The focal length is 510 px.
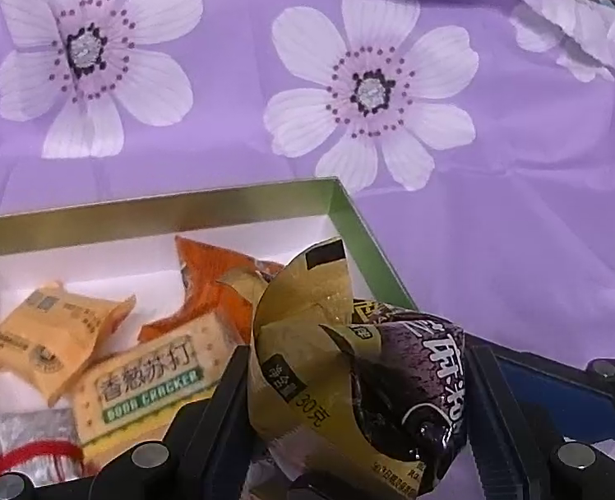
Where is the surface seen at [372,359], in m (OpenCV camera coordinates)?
(0.012, 0.021, 0.094)

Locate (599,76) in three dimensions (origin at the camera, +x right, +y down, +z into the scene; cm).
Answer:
(34.8, -20.9, 51.1)

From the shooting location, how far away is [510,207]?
0.47 m

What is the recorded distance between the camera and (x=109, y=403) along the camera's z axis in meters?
0.25

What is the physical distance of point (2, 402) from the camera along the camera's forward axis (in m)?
0.26

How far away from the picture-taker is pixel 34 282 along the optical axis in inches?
12.62

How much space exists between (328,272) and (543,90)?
51.6cm

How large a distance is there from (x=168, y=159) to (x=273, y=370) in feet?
1.37

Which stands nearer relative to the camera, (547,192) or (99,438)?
(99,438)

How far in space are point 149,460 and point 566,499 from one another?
6.9cm

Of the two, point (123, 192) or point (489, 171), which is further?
point (489, 171)

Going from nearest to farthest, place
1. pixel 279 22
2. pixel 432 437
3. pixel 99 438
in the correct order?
pixel 432 437, pixel 99 438, pixel 279 22

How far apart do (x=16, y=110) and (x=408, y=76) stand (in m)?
0.41

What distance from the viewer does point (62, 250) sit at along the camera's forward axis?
1.024 ft

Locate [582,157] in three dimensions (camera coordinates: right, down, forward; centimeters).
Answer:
(32.1, -10.8, 52.5)

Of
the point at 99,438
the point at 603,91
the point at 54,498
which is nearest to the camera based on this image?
the point at 54,498

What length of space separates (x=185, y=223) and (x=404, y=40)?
325 mm

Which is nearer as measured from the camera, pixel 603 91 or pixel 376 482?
pixel 376 482

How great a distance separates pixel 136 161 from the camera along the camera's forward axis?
0.47 m

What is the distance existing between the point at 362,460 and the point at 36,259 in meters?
0.29

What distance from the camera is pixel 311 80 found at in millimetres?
496

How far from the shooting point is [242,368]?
10.4cm

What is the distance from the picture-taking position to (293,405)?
0.09 m
